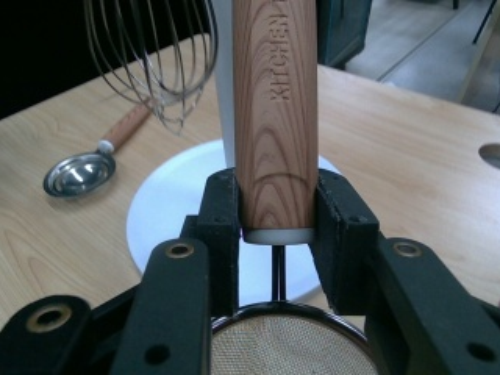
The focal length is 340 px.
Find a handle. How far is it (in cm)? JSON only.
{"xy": [275, 102], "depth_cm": 9.4}
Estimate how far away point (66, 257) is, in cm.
29.2
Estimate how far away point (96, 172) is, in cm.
35.4
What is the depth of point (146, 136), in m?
0.419
